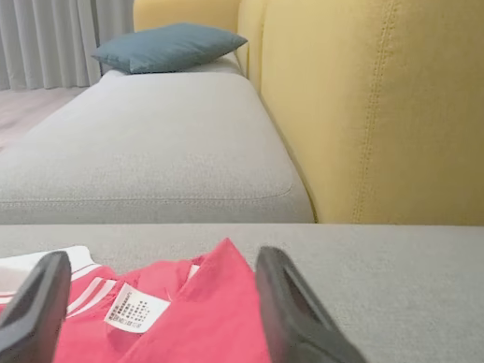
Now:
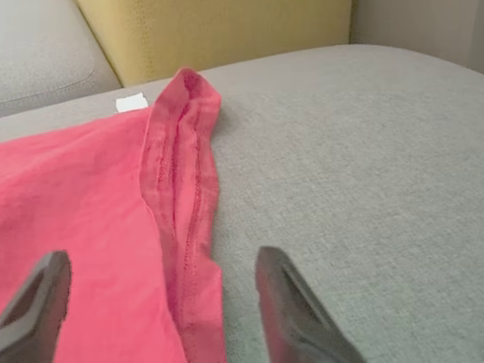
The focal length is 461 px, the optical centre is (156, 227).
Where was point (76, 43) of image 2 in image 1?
[273, 152]
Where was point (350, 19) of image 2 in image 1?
out of view
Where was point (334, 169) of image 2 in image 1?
out of view
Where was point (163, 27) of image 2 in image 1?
[387, 169]
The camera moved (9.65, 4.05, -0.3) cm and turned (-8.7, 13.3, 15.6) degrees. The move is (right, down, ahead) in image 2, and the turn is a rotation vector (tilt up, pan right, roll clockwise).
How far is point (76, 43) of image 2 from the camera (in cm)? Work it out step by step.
In image 1: (273, 152)
Lens distortion: small
Without the rotation = (273, 152) rotated by (8.7, -13.3, -15.6) degrees = (133, 66)
Disparity in x = 133 - 76 = 57 px
Pixels from centre = 133 - 156 = -23 px
Depth = (focal length * move right - pixels from centre * move ahead) / disparity = (461 * 9.65 - (-23) * (-0.3)) / 57 = (4448.65 - 6.9) / 57 = 4441.75 / 57 = 77.9 cm
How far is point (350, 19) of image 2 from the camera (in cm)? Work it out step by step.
In image 1: out of view, so can't triangulate
Estimated depth: about 62.3 cm
